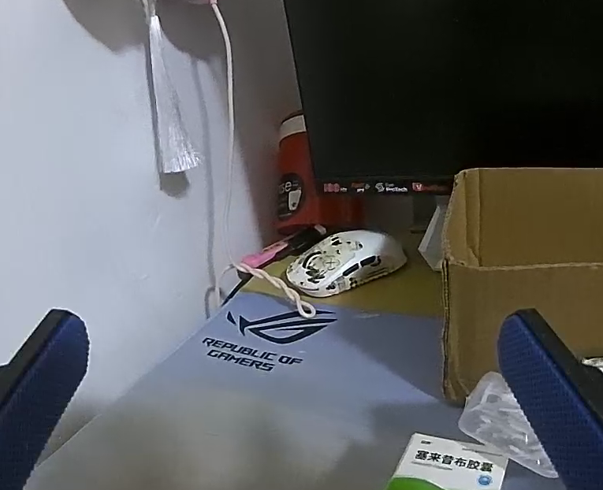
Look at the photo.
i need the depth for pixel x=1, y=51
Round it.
About 26 centimeters

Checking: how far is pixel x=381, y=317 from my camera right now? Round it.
About 39 centimeters

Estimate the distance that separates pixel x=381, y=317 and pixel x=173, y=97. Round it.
About 25 centimeters

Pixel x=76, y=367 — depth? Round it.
About 10 centimeters

